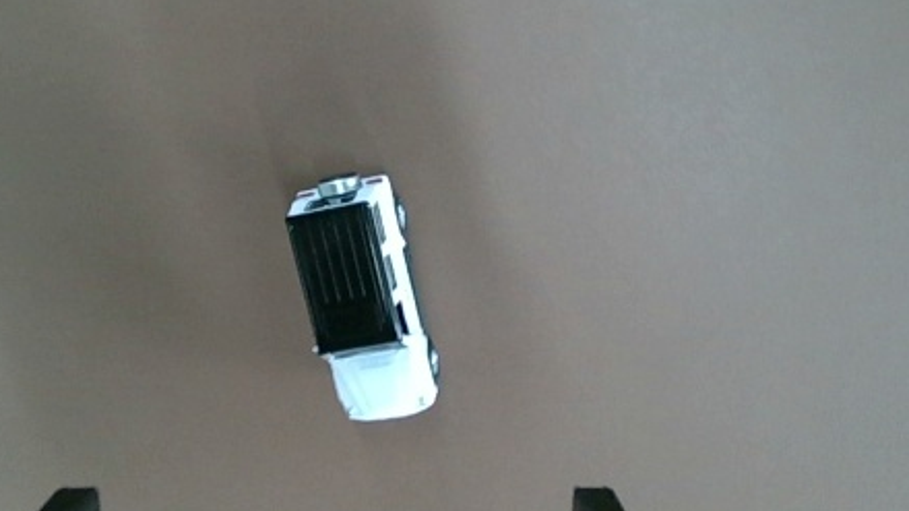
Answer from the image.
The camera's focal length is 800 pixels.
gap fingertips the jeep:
21.8 cm
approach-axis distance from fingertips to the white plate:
no white plate in view
